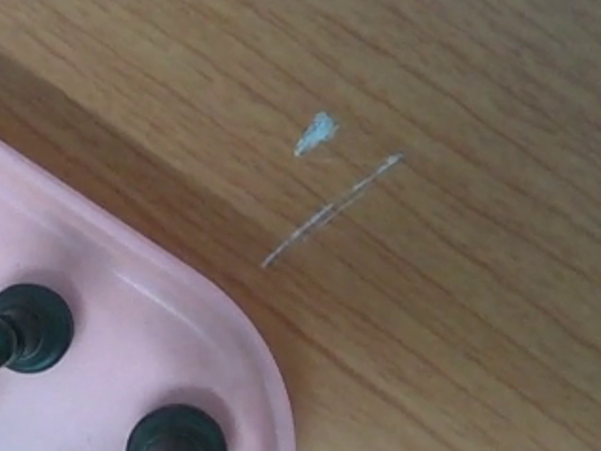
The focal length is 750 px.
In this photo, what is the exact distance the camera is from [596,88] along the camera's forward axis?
0.420 ft

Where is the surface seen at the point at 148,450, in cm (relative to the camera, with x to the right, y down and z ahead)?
(-2.5, 3.7, 11.8)

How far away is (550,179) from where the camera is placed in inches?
5.06

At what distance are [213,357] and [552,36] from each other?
0.249ft

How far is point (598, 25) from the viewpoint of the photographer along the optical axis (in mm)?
128

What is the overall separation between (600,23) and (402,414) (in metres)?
0.071

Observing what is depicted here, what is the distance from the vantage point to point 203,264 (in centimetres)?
12.9

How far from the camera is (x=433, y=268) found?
0.129m

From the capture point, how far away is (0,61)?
12.8 cm

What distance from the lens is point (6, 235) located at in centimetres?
12.6

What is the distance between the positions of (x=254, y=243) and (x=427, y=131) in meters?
0.034

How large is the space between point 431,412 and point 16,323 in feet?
0.234

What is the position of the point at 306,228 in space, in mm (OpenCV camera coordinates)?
(1, 1, 129)

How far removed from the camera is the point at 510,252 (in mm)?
129

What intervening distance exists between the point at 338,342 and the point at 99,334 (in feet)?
0.137

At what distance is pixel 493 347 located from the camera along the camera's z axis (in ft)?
0.423

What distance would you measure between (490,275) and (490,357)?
1.4cm

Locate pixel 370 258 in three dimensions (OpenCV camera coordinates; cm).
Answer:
(1.2, 0.6, 12.9)
